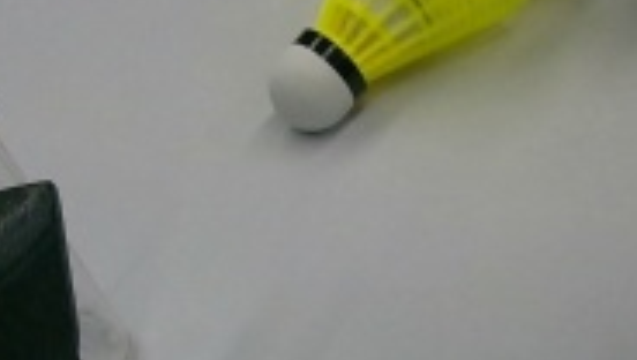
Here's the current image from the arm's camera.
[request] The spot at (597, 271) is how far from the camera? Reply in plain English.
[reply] Close to 0.177 m.
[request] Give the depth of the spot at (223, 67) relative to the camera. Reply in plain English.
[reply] I'd estimate 0.279 m.
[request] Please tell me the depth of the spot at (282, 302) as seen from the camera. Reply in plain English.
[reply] Estimated at 0.192 m.
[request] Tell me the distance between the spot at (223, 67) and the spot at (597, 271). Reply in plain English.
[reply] ~0.157 m
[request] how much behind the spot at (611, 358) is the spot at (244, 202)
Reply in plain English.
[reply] Estimated 0.064 m.
